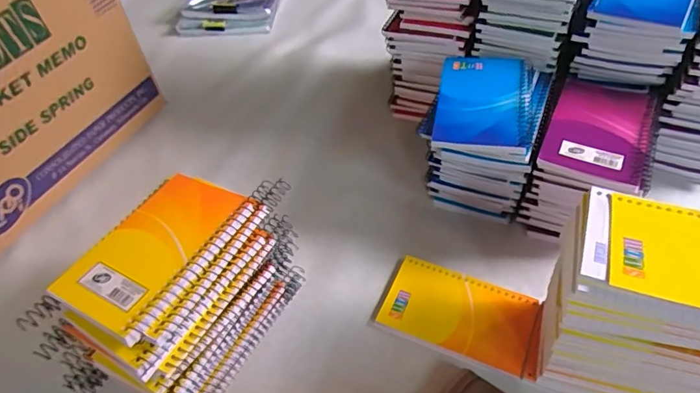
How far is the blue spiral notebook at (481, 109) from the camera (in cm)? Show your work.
Endpoints: (481, 58), (481, 155)
Actual size ~ 9.3 cm
Size in the image = 155 - 58 = 97 px
Focal length ~ 480 px
Distance from the camera = focal length * actual size / size in the image = 480 * 9.3 / 97 = 46.0 cm
